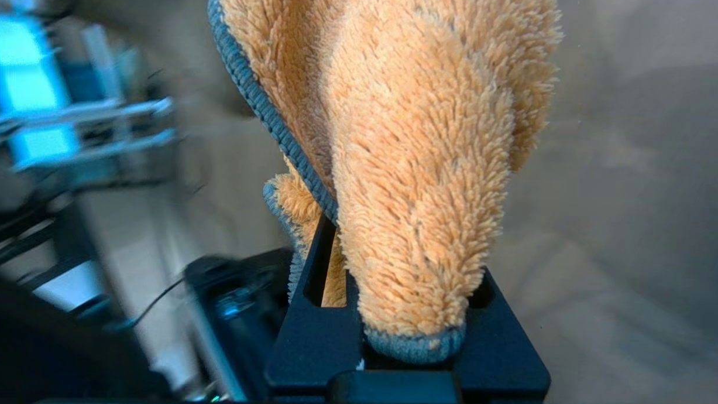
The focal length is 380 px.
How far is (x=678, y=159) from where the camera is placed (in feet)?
0.76

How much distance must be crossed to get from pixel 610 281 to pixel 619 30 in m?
0.18

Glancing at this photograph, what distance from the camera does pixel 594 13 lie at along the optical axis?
0.794ft

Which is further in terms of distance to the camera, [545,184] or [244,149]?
[244,149]

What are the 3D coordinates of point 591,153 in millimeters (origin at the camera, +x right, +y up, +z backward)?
(165, 34, -270)

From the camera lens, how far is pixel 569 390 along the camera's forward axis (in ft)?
1.13

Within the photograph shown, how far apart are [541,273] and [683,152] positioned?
0.470 ft

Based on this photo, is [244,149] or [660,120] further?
[244,149]

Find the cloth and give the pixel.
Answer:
(412, 155)

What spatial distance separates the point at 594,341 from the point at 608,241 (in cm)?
9.1

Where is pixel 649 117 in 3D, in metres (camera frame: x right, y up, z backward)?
(0.180, 0.052, -0.236)

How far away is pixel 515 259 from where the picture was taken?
34.9 cm

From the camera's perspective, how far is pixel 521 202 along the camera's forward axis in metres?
0.33

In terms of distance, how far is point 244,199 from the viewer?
0.85 meters

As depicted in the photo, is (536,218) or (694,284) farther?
(536,218)

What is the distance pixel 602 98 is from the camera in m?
0.25

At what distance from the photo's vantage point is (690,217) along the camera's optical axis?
0.772ft

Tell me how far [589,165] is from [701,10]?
104mm
